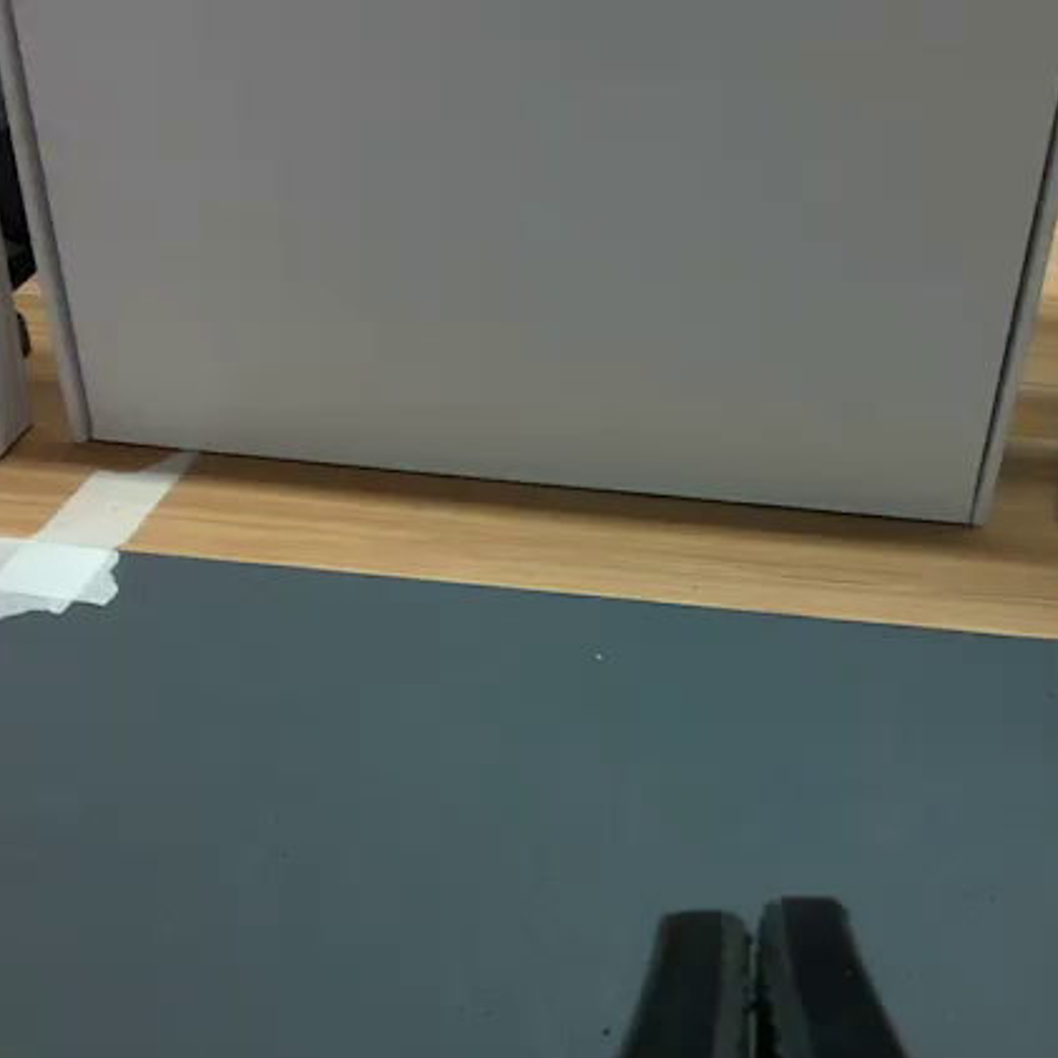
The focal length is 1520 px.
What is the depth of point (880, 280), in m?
0.529
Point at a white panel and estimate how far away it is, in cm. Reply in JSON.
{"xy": [546, 242], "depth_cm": 52.9}
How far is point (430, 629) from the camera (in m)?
0.503
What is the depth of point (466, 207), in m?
0.524
